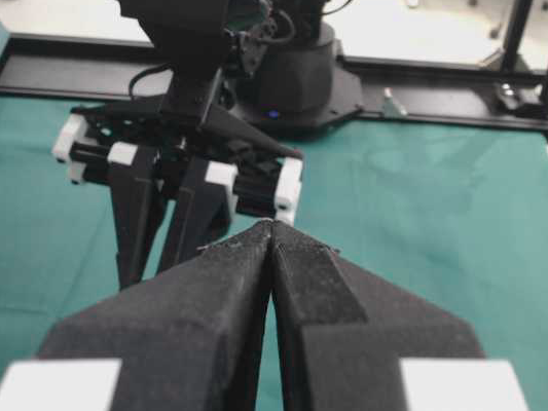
Operator: dist the spot at pixel (128, 321) to the black rail located at (442, 75)?
A) 19.8 centimetres
B) 41.7 centimetres
C) 88.0 centimetres
Robot: C
Operator: Check: the spot at pixel (409, 178) nearer than 140 centimetres to camera?
A) Yes
B) No
Robot: A
Operator: Is the distance from the camera to the spot at pixel (496, 254) greater than the distance to the black rail located at (442, 75)?
A) No
B) Yes
Robot: A
Operator: What is the depth value of the spot at pixel (460, 96)?
A) 85.0 centimetres
B) 49.4 centimetres
Robot: A
